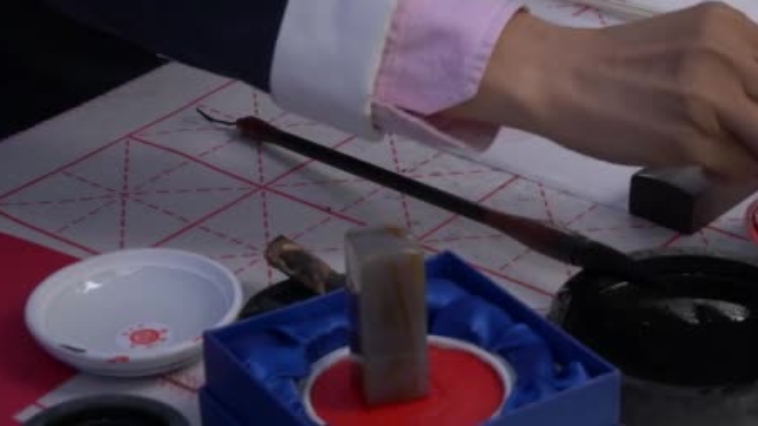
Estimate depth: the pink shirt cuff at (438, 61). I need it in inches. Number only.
44.5

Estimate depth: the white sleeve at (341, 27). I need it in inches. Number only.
44.7

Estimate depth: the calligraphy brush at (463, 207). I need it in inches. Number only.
48.2

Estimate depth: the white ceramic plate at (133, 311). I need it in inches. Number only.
45.2

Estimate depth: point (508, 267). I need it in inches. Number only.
47.1

